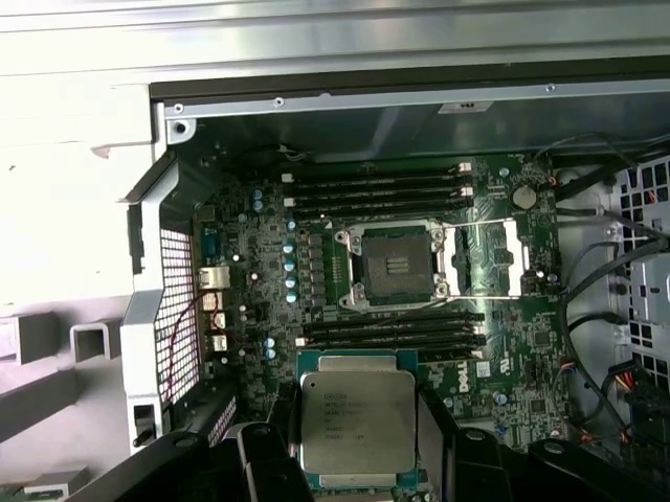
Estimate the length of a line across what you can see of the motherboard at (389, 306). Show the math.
Physical span ≈ 30.0 cm
Opposite edges: (201, 313), (557, 300)
Apparent span = sqrt((557 - 201)^2 + (313 - 300)^2) = 356 px
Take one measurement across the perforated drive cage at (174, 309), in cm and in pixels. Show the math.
Physical span ≈ 11.2 cm
Opposite edges: (171, 231), (179, 399)
Apparent span = sqrt((179 - 171)^2 + (399 - 231)^2) = 168 px
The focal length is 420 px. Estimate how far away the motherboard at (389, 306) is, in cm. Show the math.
Distance = focal length * physical span / apparent span = 420 * 30.0 / 356 = 35.4 cm
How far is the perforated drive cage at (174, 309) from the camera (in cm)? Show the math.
Distance = focal length * physical span / apparent span = 420 * 11.2 / 168 = 28.0 cm
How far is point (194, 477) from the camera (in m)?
0.095
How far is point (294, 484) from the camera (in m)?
0.082
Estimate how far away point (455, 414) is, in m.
0.355
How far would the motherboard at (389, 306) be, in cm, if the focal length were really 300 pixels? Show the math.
Distance = focal length * physical span / apparent span = 300 * 30.0 / 356 = 25.3 cm
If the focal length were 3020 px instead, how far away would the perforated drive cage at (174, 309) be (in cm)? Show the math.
Distance = focal length * physical span / apparent span = 3020 * 11.2 / 168 = 201.3 cm
